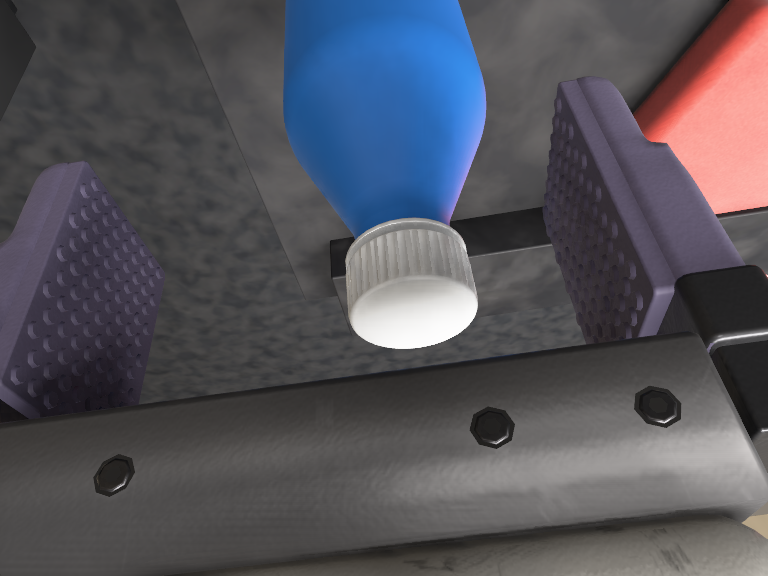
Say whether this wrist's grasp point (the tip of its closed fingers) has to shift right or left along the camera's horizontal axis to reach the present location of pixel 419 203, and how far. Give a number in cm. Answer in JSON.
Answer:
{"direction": "right", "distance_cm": 2.0}

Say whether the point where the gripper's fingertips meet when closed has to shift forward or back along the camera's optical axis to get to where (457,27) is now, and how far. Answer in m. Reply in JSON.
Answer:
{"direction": "forward", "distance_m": 0.047}

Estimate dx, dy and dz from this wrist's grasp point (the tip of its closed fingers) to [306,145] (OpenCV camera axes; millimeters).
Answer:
(-12, -20, 41)

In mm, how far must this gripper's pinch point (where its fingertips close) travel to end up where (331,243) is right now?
347

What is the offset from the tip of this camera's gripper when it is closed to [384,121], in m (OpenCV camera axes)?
(0.011, -0.022, 0.024)

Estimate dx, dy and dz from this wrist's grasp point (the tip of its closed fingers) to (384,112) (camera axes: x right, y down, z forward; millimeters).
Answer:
(11, -25, 25)

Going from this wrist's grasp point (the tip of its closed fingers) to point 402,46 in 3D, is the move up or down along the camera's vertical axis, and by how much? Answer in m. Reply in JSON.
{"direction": "up", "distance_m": 0.044}

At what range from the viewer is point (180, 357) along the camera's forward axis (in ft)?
5.474

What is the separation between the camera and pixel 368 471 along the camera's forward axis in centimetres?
6.2

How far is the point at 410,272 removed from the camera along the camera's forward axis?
130 mm

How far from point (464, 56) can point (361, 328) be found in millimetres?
87

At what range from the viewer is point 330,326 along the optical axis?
1607mm

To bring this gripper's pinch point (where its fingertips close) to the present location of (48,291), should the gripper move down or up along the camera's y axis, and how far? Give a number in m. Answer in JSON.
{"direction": "down", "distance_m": 0.022}

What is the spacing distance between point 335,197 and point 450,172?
0.033 m

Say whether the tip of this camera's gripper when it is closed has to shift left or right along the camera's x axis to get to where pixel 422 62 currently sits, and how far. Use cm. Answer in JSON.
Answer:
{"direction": "right", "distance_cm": 2.2}

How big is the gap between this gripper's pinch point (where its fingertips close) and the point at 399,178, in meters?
0.026

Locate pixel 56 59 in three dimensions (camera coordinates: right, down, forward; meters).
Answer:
(-0.520, -0.363, 0.914)

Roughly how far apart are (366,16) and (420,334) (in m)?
0.091

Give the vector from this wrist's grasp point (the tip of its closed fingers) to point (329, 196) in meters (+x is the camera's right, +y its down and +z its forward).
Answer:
(-0.005, -0.005, 0.038)

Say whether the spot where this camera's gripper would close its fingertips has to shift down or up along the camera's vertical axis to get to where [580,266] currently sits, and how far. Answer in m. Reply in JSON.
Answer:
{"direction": "down", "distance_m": 0.018}
